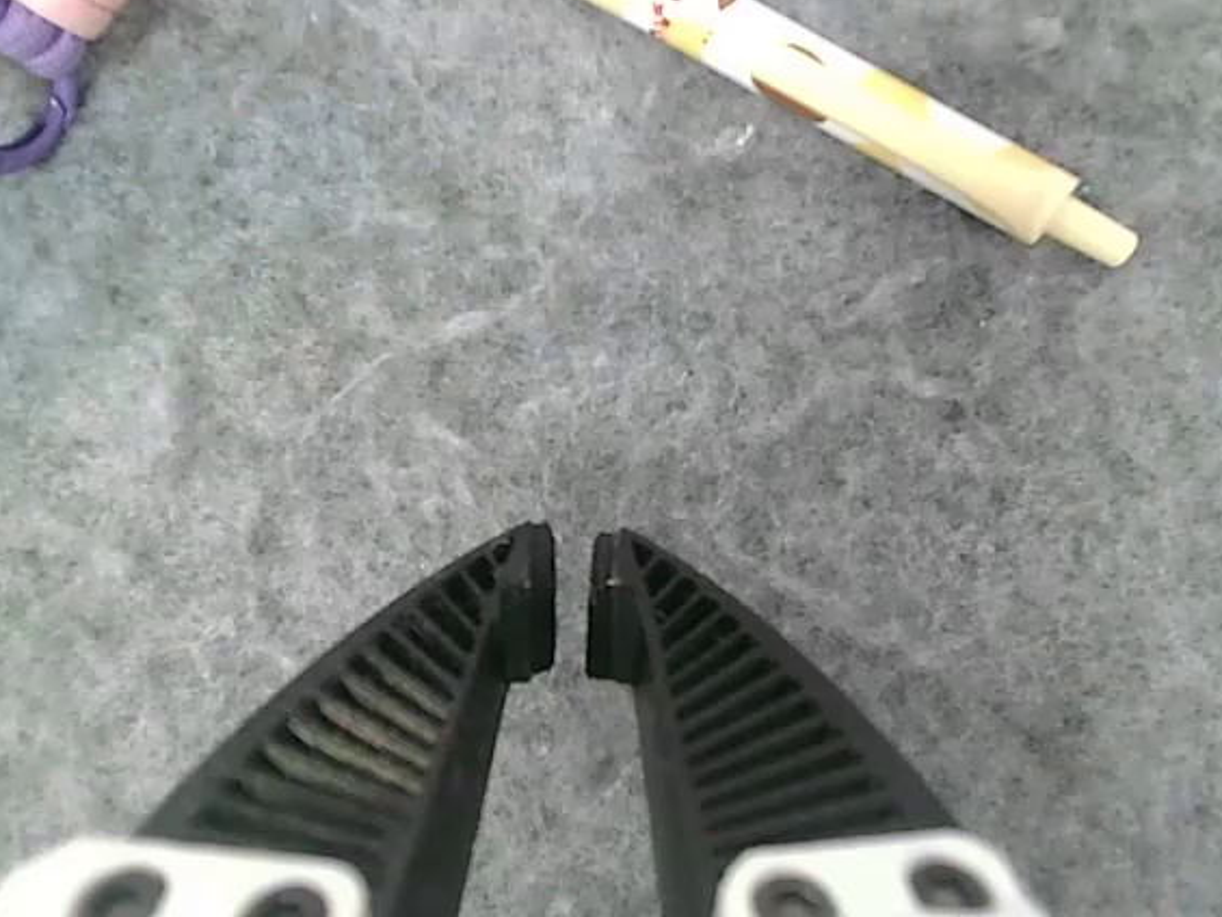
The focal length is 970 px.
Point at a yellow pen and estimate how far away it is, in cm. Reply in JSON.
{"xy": [766, 63], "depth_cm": 13.5}
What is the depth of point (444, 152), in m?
0.14
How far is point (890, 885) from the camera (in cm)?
7.1
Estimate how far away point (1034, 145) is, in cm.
14.3
